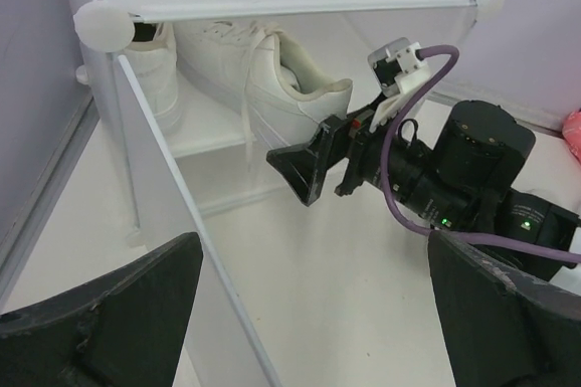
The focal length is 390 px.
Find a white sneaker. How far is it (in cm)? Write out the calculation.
Pixel: (250, 68)
Endpoints: (231, 108), (286, 34)
Size in the image = sqrt((286 - 231)^2 + (108 - 34)^2) = 92 px
Physical size ≈ 10.0 cm
Depth = focal length * physical size / size in the image = 390 * 10.0 / 92 = 42.4 cm
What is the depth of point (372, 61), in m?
0.339
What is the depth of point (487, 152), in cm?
29.7
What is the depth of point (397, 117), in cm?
35.8
